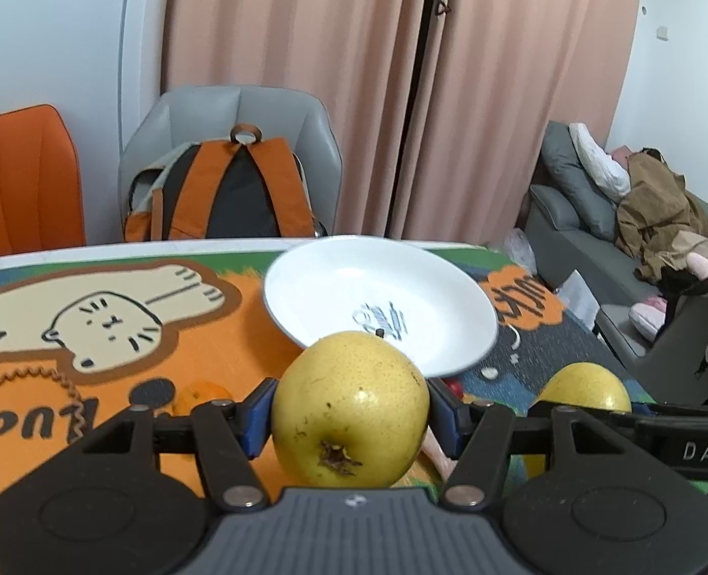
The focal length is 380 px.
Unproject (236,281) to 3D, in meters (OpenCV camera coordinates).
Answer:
(-0.119, -0.007, 0.374)

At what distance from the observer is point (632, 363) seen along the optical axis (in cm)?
85.5

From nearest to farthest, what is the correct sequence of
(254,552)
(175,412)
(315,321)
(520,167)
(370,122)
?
(254,552)
(175,412)
(315,321)
(370,122)
(520,167)

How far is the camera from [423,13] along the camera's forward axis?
48.30 inches

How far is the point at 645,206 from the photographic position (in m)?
1.496

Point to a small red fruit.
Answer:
[454,387]

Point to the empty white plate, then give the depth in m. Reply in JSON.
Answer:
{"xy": [307, 281], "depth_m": 0.354}

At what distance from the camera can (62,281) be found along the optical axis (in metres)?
0.322

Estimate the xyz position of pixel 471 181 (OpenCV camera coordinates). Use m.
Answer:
(0.577, -0.521, 1.746)

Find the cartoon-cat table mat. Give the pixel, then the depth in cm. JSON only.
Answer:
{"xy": [236, 342], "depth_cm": 30.1}

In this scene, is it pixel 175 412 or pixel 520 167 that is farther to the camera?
pixel 520 167

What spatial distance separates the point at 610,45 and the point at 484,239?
4.870 ft

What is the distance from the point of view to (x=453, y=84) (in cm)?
140.0

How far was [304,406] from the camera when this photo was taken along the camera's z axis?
111 mm

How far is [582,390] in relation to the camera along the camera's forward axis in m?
0.160

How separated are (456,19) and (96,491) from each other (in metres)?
1.701

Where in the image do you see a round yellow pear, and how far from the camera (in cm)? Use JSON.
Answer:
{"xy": [350, 412], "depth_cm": 10.8}

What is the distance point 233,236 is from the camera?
0.613 m

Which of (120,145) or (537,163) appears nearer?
(120,145)

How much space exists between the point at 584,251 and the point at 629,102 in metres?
1.273

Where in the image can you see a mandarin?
(200, 395)

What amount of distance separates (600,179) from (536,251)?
21.57 inches
